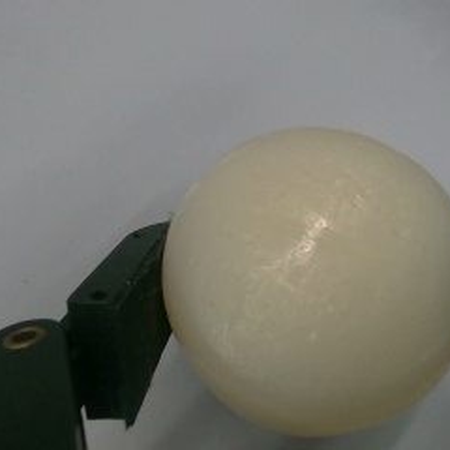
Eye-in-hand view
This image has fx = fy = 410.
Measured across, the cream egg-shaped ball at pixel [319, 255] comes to 5.9 cm.
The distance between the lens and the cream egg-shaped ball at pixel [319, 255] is 7.1 cm.
